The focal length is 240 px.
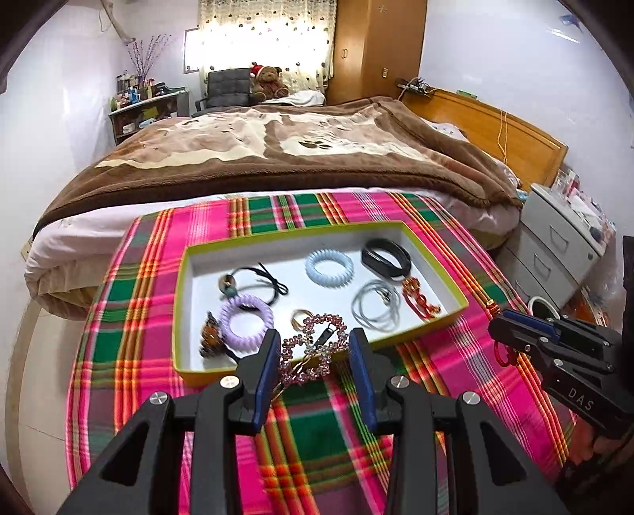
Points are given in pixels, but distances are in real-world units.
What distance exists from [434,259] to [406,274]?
0.04 m

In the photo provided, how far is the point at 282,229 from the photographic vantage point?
33.0cm

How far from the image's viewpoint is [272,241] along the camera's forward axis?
0.28 metres

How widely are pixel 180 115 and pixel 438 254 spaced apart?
2.30m

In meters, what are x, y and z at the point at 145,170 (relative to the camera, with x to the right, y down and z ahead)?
(-0.502, -0.306, 0.556)

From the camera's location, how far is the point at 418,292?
255 millimetres

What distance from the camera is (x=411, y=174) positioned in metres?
0.56

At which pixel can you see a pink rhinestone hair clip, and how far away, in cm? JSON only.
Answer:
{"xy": [313, 351], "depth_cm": 11.4}

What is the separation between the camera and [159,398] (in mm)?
63

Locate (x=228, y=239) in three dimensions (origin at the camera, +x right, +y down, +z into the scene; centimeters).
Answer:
(-9.4, -3.7, 25.9)

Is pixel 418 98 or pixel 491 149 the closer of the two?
pixel 491 149

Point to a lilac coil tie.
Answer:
(246,319)

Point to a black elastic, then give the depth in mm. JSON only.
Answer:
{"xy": [258, 279], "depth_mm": 259}

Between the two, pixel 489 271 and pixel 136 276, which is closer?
pixel 136 276

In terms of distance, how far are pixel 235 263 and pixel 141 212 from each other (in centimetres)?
33.6

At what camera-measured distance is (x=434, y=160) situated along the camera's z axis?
0.86 meters

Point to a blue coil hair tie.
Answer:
[329, 267]

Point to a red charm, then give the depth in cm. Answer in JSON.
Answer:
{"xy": [418, 297], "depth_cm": 24.9}

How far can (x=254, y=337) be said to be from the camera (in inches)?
8.00

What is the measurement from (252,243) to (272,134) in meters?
0.90

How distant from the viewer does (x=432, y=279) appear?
0.883ft

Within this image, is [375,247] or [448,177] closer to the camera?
[375,247]

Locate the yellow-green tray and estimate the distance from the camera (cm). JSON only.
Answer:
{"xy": [180, 285], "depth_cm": 21.1}
